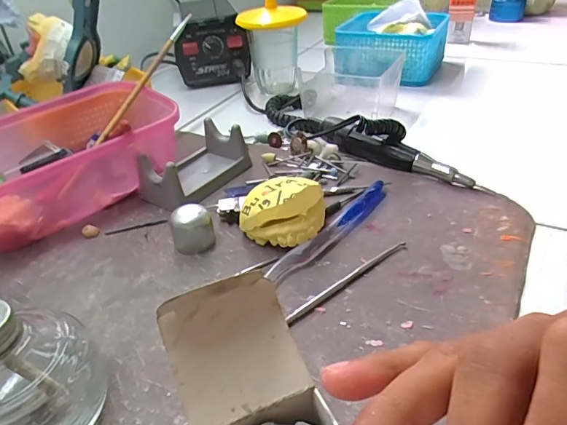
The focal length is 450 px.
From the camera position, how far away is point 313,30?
947 millimetres

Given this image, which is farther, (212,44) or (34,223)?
(212,44)

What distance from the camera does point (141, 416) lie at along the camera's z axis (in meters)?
0.224

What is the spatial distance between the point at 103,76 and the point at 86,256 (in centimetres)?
22.8

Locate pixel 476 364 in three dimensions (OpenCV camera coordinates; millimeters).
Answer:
(49, 39, 114)

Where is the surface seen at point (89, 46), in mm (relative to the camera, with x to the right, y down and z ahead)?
(-200, -172, 463)

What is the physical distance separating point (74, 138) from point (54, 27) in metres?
0.107

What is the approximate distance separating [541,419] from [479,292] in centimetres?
18.8

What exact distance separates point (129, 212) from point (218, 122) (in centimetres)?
24.7

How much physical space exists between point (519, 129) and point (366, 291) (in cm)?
60.7

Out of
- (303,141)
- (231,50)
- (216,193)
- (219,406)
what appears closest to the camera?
(219,406)

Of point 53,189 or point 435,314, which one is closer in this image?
point 435,314

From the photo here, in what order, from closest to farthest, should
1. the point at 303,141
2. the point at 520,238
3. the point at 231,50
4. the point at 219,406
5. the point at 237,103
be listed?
the point at 219,406 < the point at 520,238 < the point at 303,141 < the point at 237,103 < the point at 231,50

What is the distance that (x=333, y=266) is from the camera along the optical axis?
0.999 feet

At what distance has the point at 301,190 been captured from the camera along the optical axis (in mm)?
316

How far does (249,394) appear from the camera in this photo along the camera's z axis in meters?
0.186

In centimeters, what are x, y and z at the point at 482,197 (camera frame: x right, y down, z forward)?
(15.9, -1.2, 35.9)

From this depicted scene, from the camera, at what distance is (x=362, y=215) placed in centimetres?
34.9

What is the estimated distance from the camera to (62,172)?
1.094 feet

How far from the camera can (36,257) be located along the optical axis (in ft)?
1.110

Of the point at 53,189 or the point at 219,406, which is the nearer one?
the point at 219,406

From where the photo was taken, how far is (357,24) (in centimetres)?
67.9

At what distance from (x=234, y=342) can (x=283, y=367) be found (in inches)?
0.94
